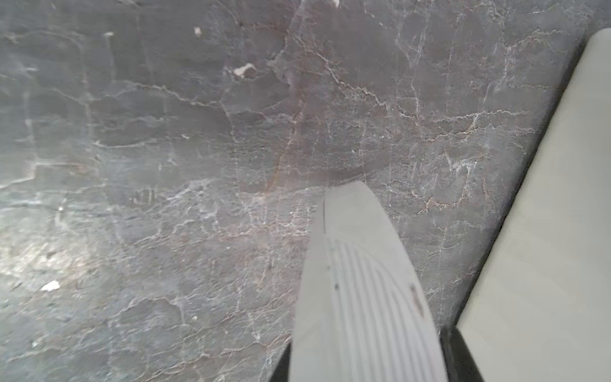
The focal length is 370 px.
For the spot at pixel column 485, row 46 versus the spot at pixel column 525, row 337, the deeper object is the spot at pixel column 525, row 337.
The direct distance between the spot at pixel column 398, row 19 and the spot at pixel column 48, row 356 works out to 0.19 m.
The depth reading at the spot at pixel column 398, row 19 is 0.17 m.
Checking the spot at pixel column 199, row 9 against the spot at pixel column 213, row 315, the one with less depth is the spot at pixel column 199, row 9.
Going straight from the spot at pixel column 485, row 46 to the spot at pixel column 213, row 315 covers 0.20 m.
